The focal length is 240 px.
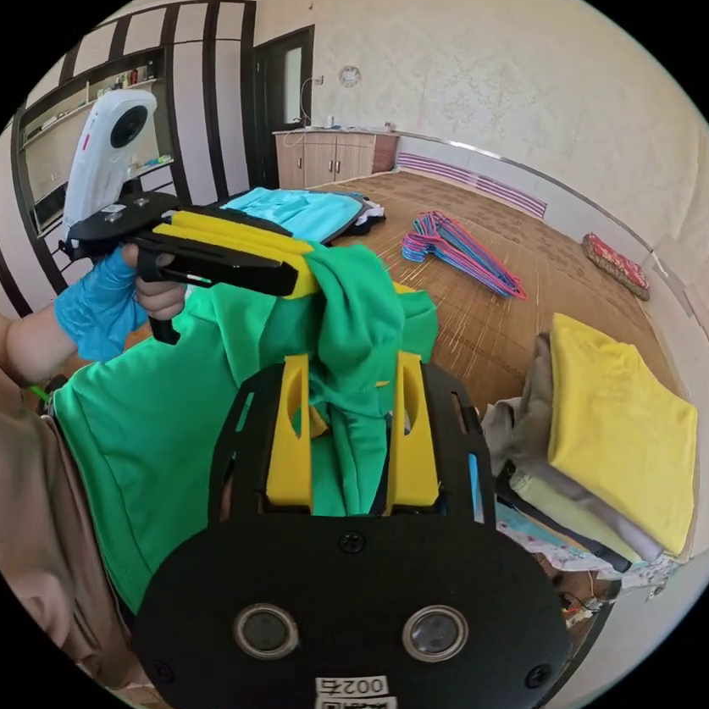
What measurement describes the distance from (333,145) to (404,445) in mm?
2437

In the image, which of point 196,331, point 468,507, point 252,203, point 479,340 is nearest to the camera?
point 468,507

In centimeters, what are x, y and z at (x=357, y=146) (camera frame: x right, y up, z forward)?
(2.6, 173.5, 154.7)

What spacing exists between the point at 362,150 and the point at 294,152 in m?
0.790

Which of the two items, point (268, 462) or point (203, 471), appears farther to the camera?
point (203, 471)

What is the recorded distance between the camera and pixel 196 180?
209.6 centimetres

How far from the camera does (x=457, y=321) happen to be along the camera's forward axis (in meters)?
0.507

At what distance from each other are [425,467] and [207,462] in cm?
32.8

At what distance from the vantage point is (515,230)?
108.0cm

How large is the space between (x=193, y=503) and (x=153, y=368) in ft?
0.757

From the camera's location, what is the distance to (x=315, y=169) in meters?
1.882

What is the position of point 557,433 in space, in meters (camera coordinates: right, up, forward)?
(0.165, -0.063, 0.143)

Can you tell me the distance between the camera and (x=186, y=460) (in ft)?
0.850

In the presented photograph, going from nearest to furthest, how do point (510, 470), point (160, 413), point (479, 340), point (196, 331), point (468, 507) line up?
point (468, 507), point (510, 470), point (160, 413), point (196, 331), point (479, 340)

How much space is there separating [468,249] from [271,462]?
844mm

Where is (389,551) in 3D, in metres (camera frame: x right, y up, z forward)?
(0.008, -0.044, 0.042)

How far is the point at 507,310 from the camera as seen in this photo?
56.1cm

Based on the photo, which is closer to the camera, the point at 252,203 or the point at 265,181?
the point at 252,203

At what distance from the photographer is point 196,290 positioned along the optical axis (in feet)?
1.478

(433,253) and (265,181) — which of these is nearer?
(433,253)

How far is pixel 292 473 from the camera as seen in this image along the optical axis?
6.4 centimetres

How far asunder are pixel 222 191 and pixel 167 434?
3547 millimetres

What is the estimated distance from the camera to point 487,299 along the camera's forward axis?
0.580 meters
